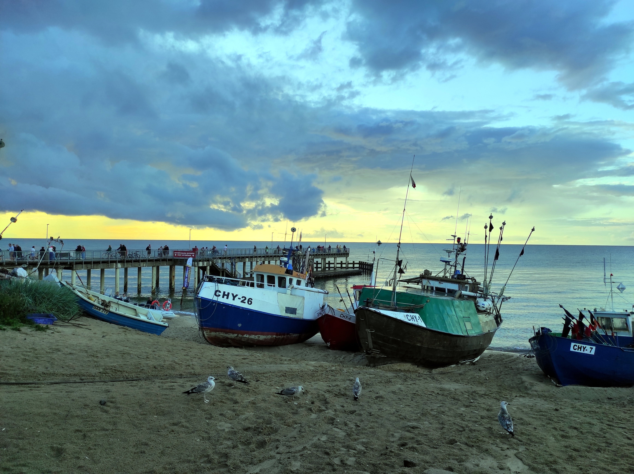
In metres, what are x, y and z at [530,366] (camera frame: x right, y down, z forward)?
(8.13, 4.93, 15.89)

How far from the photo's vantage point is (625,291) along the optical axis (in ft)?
178

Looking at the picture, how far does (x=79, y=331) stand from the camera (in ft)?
47.3

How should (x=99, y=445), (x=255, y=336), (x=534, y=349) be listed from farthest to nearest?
(x=255, y=336)
(x=534, y=349)
(x=99, y=445)

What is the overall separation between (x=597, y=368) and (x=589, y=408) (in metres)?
3.92

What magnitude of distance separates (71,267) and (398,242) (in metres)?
29.6

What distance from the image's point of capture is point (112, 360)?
1102cm

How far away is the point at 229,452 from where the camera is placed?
18.8 ft

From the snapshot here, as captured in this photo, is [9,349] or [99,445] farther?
[9,349]

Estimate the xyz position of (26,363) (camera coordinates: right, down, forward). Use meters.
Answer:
(-6.73, 2.94, 9.70)

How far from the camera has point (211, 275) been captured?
1739 centimetres

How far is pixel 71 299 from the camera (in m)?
17.5

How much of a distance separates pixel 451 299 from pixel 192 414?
36.5 feet

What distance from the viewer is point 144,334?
16.7 metres

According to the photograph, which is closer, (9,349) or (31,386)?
(31,386)

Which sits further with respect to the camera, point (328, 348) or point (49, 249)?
point (49, 249)

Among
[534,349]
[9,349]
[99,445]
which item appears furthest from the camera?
[534,349]

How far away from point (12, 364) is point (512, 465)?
10.3 m

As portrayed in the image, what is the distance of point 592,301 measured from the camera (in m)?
44.1

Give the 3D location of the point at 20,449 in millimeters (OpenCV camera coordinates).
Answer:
(-3757, 2696, 5305)

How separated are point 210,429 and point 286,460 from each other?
149 centimetres

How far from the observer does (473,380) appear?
44.8 ft

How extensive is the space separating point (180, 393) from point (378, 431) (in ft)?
12.4
